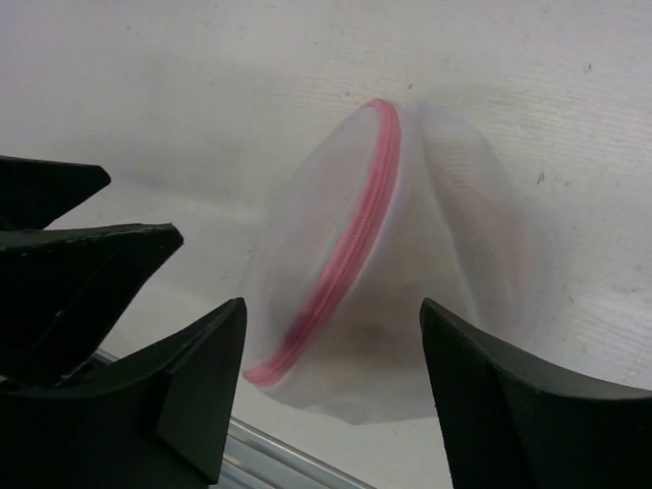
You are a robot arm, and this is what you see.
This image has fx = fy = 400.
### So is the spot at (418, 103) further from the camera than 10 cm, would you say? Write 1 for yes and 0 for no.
1

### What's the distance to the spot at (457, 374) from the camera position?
about 10.4 cm

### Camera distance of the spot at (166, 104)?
about 34.2 cm

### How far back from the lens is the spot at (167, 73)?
about 33.6 cm

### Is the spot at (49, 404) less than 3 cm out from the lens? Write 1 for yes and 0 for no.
0

